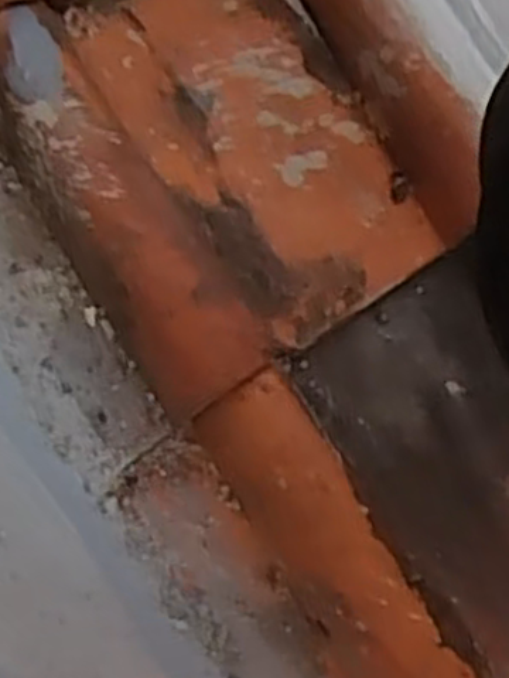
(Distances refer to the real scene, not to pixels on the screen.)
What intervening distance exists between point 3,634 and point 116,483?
4.71 inches

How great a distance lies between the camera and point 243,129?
58.9cm

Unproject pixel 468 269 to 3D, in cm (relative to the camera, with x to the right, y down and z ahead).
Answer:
(12.4, -4.0, 59.5)

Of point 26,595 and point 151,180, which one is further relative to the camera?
point 151,180

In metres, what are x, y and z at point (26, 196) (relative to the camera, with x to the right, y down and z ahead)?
(-0.122, -0.076, 0.574)

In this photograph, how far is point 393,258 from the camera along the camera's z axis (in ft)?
1.94

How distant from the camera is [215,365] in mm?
544

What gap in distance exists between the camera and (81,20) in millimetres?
594

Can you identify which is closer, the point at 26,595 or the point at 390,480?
the point at 26,595

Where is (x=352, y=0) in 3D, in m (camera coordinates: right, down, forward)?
(0.054, -0.181, 0.573)

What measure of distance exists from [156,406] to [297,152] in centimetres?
16.3

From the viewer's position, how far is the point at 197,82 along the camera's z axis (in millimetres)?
595

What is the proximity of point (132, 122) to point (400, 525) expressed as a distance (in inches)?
10.68

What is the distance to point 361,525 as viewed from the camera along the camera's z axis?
54.8 centimetres

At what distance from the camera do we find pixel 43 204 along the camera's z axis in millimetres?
570

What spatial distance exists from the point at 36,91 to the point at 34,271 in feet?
0.30

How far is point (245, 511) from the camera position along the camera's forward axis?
0.57 metres

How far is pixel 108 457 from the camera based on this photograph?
1.849 feet

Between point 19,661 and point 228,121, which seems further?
point 228,121

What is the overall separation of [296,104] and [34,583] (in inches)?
11.67

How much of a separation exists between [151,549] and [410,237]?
0.747 feet
